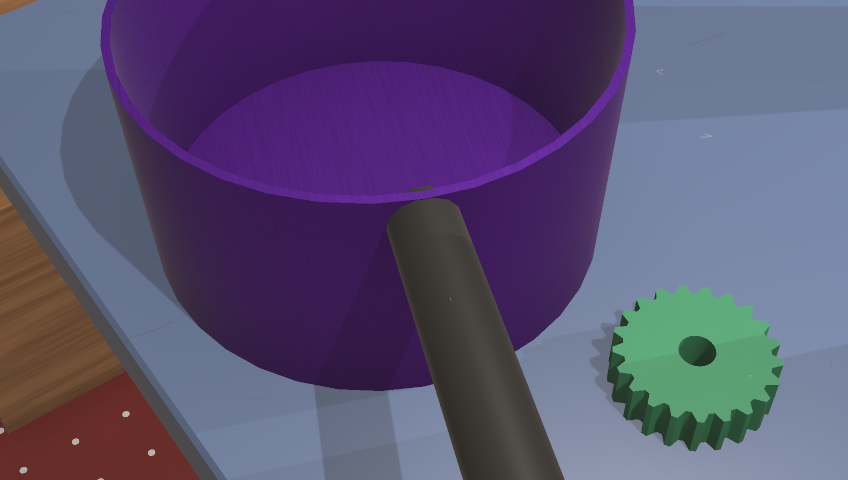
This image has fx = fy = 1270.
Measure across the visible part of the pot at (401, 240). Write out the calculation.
Physical size: about 14.9 cm
Edge pixels: (155, 240), (595, 240)
Apparent size = 595 - 155 = 440 px
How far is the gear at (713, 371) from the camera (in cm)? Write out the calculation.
Physical size: about 5.4 cm
Edge pixels: (610, 351), (778, 384)
Apparent size = sqrt((778 - 610)^2 + (384 - 351)^2) = 171 px
Depth = focal length * physical size / apparent size = 1270 * 5.4 / 171 = 40.1 cm
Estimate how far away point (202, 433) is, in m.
0.414
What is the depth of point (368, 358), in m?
0.410
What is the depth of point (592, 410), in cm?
42.0
